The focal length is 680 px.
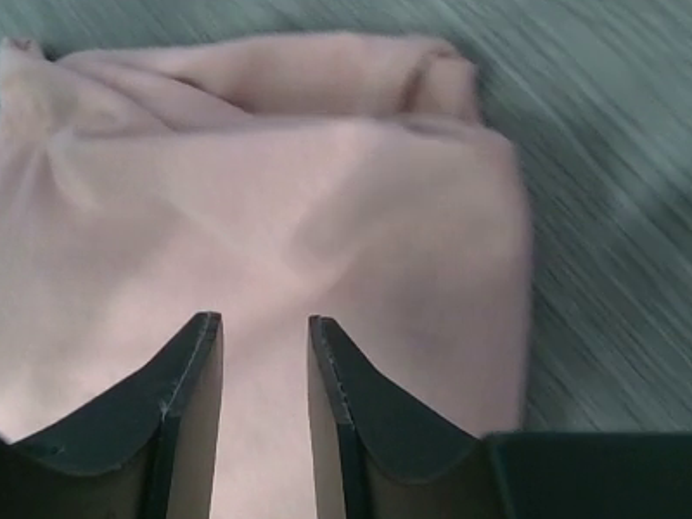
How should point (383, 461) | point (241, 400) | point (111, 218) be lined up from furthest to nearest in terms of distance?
point (111, 218), point (241, 400), point (383, 461)

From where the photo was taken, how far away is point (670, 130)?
0.165m

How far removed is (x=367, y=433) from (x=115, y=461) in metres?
0.031

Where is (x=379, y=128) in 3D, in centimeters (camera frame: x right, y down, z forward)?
(0.8, -3.2, 16.5)

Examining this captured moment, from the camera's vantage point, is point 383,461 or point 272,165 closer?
point 383,461

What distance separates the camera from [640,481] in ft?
0.115

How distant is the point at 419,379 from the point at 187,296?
0.077 metres

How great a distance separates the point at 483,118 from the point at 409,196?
1.41 inches

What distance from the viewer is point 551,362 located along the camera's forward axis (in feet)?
0.606

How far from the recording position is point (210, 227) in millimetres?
199

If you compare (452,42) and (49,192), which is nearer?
(452,42)

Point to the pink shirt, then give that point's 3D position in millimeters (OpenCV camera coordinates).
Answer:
(255, 182), at (-25, -21, 186)

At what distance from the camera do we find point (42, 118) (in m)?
0.234

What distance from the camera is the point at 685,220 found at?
0.166m

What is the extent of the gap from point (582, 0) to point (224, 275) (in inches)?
4.75

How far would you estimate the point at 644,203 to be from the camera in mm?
170

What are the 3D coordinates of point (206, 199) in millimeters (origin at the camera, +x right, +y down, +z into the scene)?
(-41, -18, 196)

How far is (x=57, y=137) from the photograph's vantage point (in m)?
0.226
